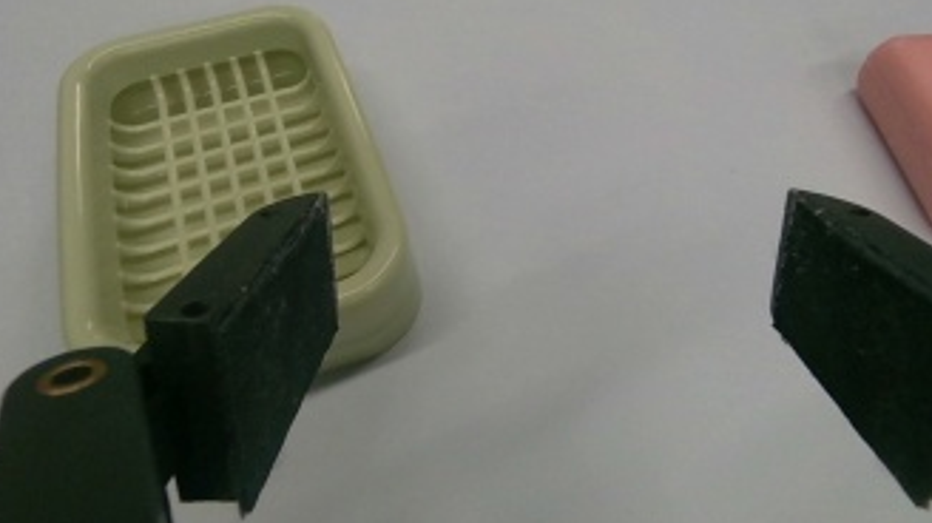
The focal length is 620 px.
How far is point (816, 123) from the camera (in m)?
0.235
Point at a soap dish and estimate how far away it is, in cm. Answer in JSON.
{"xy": [231, 177], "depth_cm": 19.1}
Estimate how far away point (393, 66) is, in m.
0.246
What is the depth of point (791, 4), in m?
0.277
